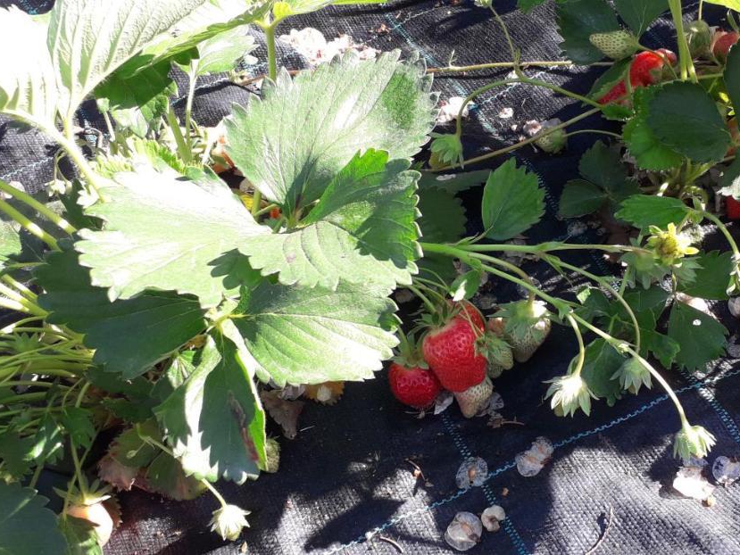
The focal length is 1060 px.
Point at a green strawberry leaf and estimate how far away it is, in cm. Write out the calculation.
Position in the image: (328, 125)
Opposite edges: (235, 163), (429, 84)
Size in the image = √((429 - 235)² + (163 - 84)²) = 209 px
Physical size ≈ 8.8 cm
Depth = focal length · physical size / size in the image = 1060 · 8.8 / 209 = 44.6 cm
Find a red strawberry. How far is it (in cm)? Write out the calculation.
Position in the image: (457, 350)
Opposite edges: (453, 392), (463, 302)
Size in the image = √((463 - 453)² + (392 - 302)²) = 91 px
Physical size ≈ 4.4 cm
Depth = focal length · physical size / size in the image = 1060 · 4.4 / 91 = 51.3 cm
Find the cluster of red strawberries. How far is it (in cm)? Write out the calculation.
Position in the image: (462, 355)
Opposite edges: (390, 387), (545, 318)
Size in the image = √((545 - 390)² + (387 - 318)²) = 170 px
Physical size ≈ 8.4 cm
Depth = focal length · physical size / size in the image = 1060 · 8.4 / 170 = 52.4 cm
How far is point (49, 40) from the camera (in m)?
0.407
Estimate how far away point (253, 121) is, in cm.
44.0
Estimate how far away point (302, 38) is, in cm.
72.4
